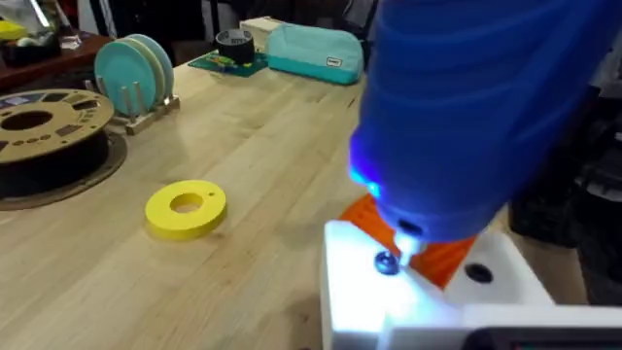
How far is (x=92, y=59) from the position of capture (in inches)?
46.50

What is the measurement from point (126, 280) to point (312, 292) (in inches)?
6.91

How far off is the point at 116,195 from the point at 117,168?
6.1 centimetres

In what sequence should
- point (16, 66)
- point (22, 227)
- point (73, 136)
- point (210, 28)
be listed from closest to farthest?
point (22, 227) < point (73, 136) < point (16, 66) < point (210, 28)

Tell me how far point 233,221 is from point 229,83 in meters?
0.43

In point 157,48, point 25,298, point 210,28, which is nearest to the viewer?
point 25,298

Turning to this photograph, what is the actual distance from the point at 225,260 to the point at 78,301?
13.2 centimetres

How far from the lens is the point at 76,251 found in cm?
36.0

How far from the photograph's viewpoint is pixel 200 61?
2.743ft

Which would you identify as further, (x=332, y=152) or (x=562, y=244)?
(x=332, y=152)

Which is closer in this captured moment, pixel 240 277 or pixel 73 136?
pixel 240 277

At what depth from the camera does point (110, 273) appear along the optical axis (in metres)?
0.34

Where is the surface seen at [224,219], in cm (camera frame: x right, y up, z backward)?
(-9.6, -4.7, -40.8)

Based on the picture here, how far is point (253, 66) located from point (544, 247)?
0.66 metres

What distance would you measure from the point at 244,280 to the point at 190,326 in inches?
2.42

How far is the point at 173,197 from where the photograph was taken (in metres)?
0.41

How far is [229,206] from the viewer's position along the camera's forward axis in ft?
1.40

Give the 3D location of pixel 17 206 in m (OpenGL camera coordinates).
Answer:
(-0.335, -0.032, -0.408)

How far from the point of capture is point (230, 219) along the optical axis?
1.340ft

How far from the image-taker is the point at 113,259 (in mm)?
355

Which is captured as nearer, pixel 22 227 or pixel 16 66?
pixel 22 227

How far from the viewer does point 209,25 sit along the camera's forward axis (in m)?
2.04

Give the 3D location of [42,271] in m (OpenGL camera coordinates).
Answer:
(-0.255, -0.089, -0.339)
